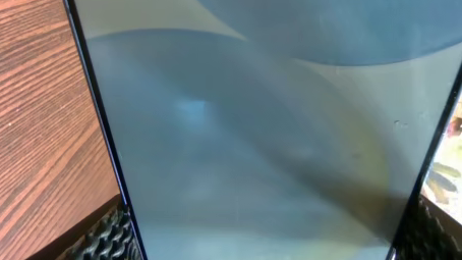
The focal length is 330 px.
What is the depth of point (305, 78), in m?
0.065
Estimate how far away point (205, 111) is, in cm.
6.9
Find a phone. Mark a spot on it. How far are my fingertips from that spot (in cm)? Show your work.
Where the fingertips would meet: at (251, 212), depth ≈ 9.5 cm
Phone: at (278, 47), depth ≈ 6.2 cm
Forward = object depth - fingertip depth = 6.2 - 9.5 = -3.3 cm
Right of the fingertips ≈ 0.5 cm
Down from the fingertips ≈ -4.3 cm
Distance = √(forward² + right² + down²) = √((-3.3)² + 0.5² + (-4.3)²) = 5.4 cm
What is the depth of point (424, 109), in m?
0.069
